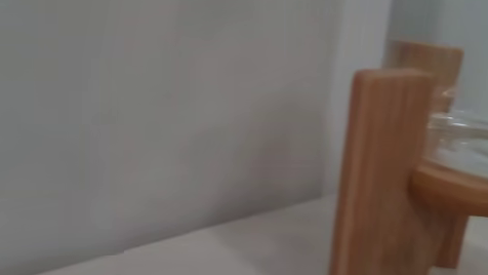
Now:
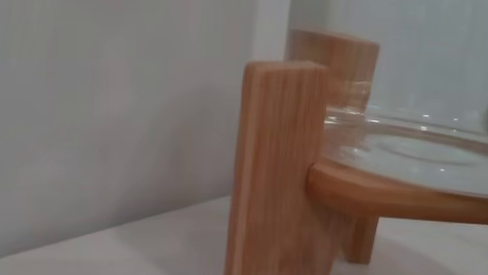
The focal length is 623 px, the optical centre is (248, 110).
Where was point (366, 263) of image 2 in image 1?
[454, 267]
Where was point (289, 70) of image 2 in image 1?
[396, 77]
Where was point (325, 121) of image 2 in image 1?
[427, 126]
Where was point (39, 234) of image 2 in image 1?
[142, 232]
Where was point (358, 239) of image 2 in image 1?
[447, 244]
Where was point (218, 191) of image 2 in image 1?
[302, 196]
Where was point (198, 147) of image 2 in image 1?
[284, 153]
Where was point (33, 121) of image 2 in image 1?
[139, 126]
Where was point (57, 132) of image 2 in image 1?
[160, 137]
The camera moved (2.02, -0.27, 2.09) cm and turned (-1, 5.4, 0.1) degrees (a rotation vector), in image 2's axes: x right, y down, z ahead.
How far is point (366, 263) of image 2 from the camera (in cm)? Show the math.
Match in image 1: (454, 267)
Lens distortion: small
Without the rotation = (454, 267) rotated by (1, -5.4, -0.1) degrees = (390, 251)
Shift in x = 390 - 366 = 24 px
Pixels from centre = 390 - 248 = 142 px
Depth = (focal length · move right - pixels from centre · move ahead) / shift = (623 · 2.02 - 142 · 2.09) / 24 = (1258.46 - 296.78) / 24 = 961.68 / 24 = 40.1 cm
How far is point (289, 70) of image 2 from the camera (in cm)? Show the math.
Match in image 1: (396, 77)
Lens distortion: small
Without the rotation = (396, 77) rotated by (1, -5.4, -0.1) degrees = (335, 67)
Shift in x = 335 - 289 = 46 px
Pixels from centre = 335 - 248 = 87 px
Depth = (focal length · move right - pixels from centre · move ahead) / shift = (623 · 2.02 - 87 · 2.09) / 46 = (1258.46 - 181.83) / 46 = 1076.63 / 46 = 23.4 cm
